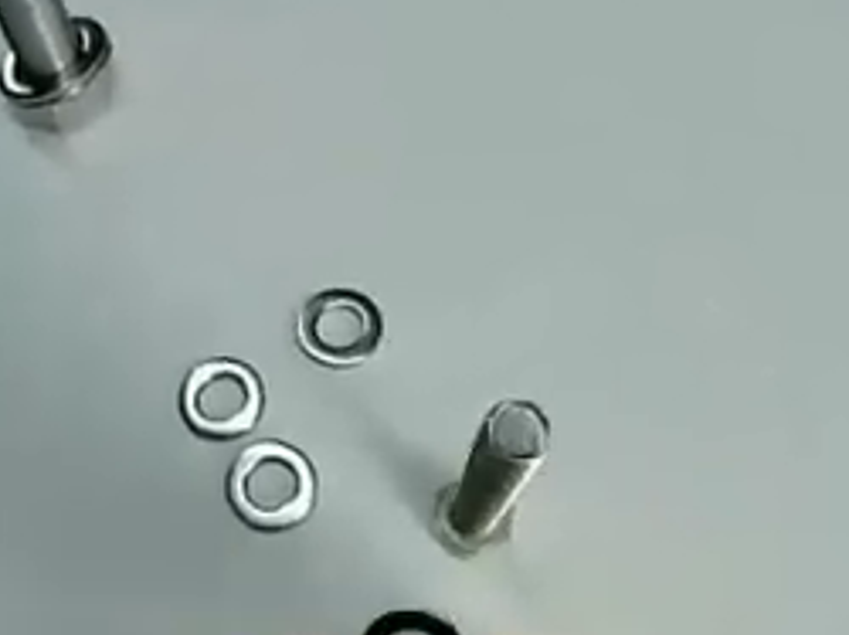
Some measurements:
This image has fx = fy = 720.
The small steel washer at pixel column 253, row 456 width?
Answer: 18 millimeters.
